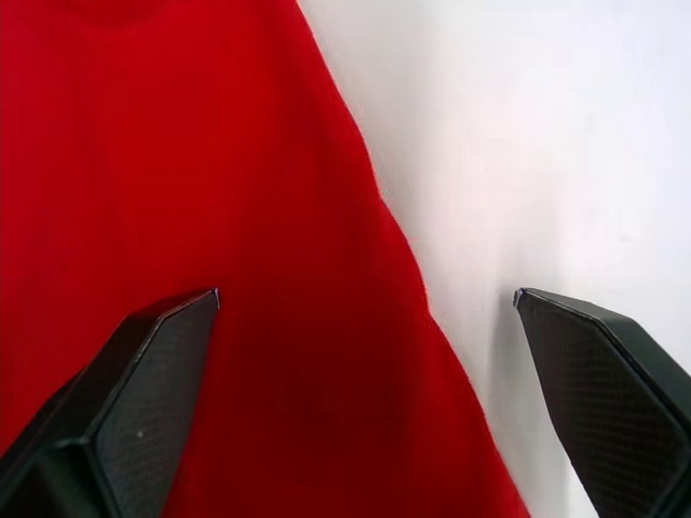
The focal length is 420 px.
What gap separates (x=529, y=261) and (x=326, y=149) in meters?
0.058

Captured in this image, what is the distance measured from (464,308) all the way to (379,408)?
3.2 cm

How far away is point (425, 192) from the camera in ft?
0.344

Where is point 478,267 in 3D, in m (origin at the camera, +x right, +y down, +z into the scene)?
(0.033, 0.003, 0.104)

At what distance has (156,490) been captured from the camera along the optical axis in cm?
6.6

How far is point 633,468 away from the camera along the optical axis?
6.4cm

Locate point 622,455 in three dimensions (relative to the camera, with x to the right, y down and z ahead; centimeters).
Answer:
(4.4, 3.1, 6.6)

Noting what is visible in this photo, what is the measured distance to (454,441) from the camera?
92mm

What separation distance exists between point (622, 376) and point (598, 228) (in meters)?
0.053

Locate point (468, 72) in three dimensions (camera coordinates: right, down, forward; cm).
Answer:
(3.3, -4.9, 11.1)

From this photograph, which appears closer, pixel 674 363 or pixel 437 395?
pixel 674 363

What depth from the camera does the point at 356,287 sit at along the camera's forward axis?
9.9 centimetres

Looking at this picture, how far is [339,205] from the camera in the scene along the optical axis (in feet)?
0.338

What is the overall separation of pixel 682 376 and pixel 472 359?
4.4 cm

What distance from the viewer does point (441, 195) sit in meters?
0.105

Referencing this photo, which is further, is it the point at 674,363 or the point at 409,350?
the point at 409,350

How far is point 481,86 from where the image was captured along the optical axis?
110 millimetres

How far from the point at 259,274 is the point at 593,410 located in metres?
0.073

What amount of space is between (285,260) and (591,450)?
72mm

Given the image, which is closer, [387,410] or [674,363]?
[674,363]

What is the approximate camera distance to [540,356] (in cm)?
8.7
